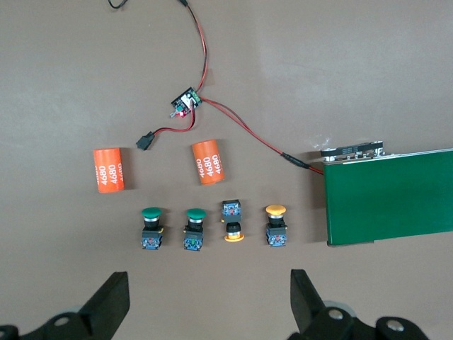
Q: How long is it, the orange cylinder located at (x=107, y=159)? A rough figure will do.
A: Around 80 mm long.
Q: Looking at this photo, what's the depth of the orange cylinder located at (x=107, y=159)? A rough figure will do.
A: Roughly 502 mm.
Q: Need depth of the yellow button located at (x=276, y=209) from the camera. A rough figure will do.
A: I'd estimate 535 mm.
